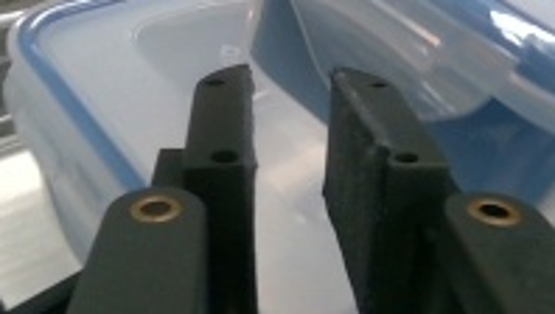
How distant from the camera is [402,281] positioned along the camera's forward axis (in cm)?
8.6

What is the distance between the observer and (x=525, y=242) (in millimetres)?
73

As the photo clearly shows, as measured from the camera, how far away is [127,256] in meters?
0.068

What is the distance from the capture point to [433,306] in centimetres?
8.1

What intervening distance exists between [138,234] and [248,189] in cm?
1.8

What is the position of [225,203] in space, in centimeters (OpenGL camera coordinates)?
(-0.7, -0.6, -8.2)

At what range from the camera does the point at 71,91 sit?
0.139 m

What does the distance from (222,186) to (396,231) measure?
2.4cm

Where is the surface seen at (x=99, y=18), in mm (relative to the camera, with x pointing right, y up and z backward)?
(-48, 37, -160)

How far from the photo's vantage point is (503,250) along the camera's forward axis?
0.070 metres

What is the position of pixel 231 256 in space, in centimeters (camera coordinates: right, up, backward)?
(-0.7, -1.4, -8.5)

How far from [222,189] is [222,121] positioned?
1.5cm

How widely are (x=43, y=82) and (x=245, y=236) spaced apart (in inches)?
3.11

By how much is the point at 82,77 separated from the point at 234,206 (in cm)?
7.7

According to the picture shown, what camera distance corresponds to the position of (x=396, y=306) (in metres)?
0.087

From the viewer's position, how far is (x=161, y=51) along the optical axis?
15.6 centimetres

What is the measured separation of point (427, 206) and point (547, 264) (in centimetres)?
1.8

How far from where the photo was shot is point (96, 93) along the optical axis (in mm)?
140
